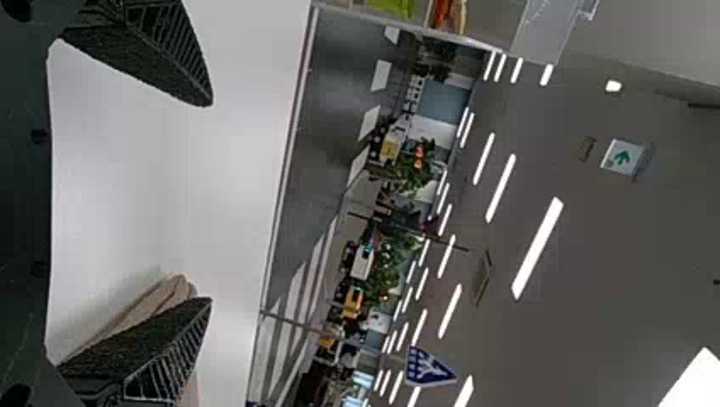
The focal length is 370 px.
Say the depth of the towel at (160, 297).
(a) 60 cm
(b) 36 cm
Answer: (b)
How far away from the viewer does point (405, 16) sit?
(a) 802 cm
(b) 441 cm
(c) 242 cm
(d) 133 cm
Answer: (d)
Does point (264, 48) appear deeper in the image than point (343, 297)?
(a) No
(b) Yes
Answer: (a)
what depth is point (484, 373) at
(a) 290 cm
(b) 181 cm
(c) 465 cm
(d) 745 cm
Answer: (c)
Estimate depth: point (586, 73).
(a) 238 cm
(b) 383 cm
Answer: (a)
